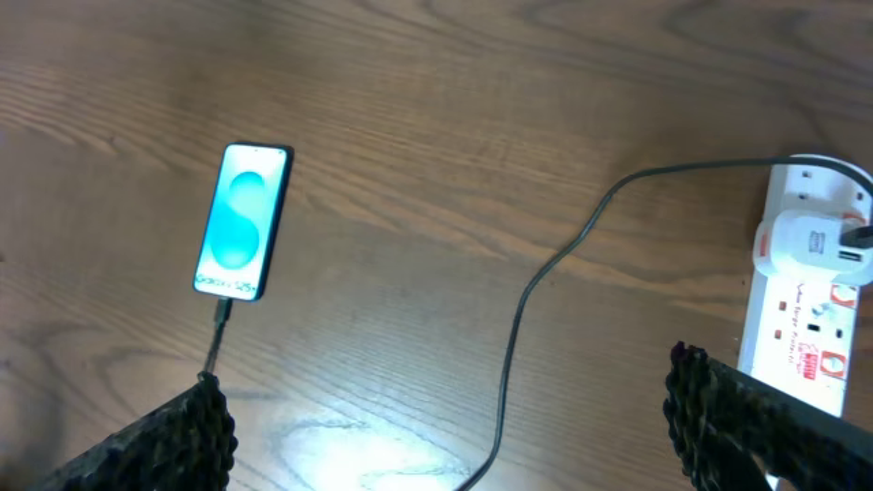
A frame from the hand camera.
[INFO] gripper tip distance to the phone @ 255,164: 16 in
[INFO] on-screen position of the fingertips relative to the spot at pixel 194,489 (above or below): above
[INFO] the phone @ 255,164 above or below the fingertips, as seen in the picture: above
